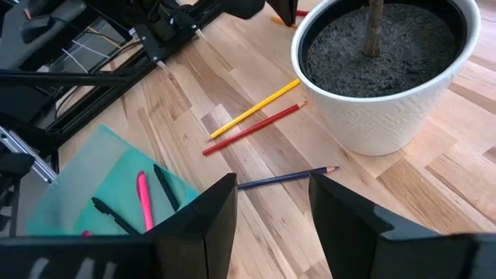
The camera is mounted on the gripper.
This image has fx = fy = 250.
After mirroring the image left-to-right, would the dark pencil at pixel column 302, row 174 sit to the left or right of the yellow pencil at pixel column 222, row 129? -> left
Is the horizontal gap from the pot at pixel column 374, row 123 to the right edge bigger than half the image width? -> no
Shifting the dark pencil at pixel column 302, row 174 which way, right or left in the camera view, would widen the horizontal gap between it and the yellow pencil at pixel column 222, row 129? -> right
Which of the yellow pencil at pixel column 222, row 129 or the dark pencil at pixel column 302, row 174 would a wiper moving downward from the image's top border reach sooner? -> the yellow pencil
